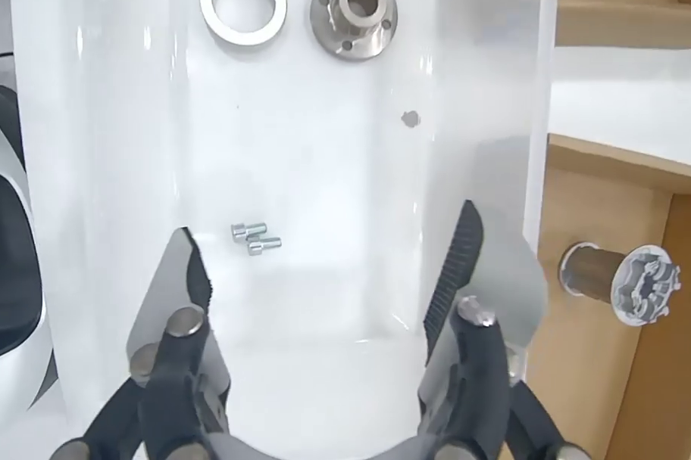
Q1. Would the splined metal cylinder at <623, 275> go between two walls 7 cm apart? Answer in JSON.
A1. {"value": true}

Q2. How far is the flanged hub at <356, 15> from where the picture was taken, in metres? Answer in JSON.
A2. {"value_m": 0.218}

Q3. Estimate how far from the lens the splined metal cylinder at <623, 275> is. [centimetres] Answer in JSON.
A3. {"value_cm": 24.7}

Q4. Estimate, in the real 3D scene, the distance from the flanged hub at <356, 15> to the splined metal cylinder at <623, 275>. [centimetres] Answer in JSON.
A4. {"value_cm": 24.7}

